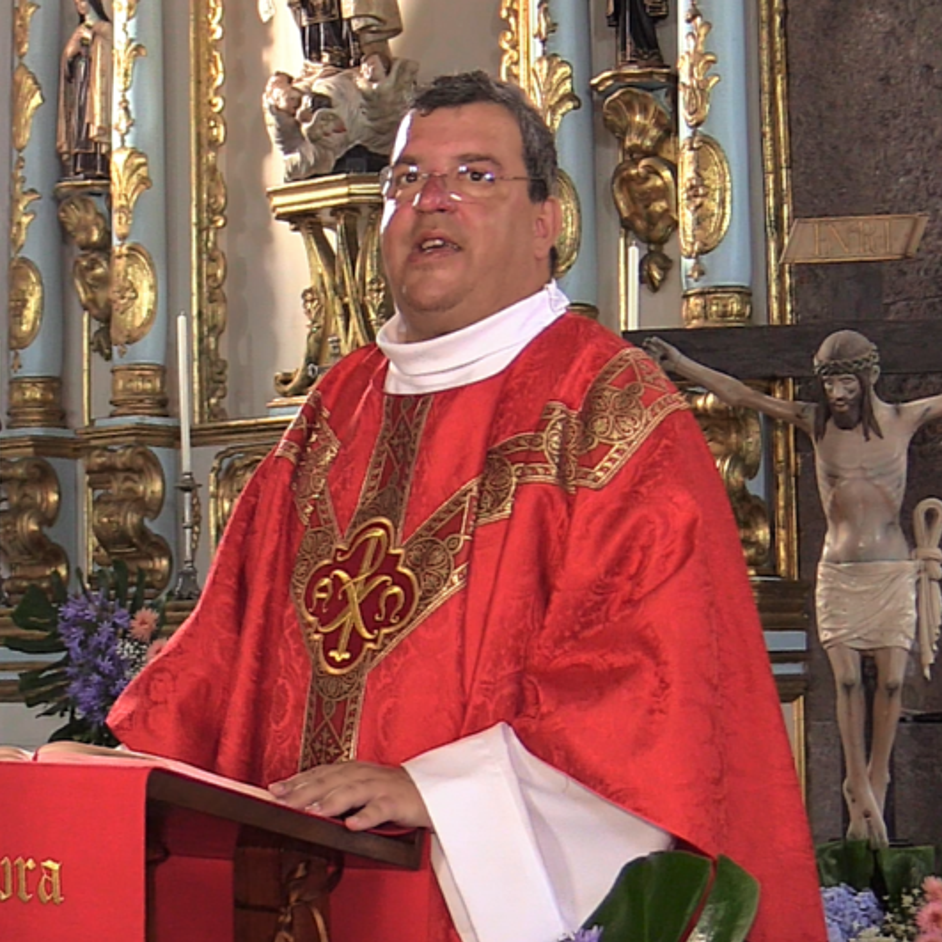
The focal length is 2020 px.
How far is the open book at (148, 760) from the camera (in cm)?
240.4
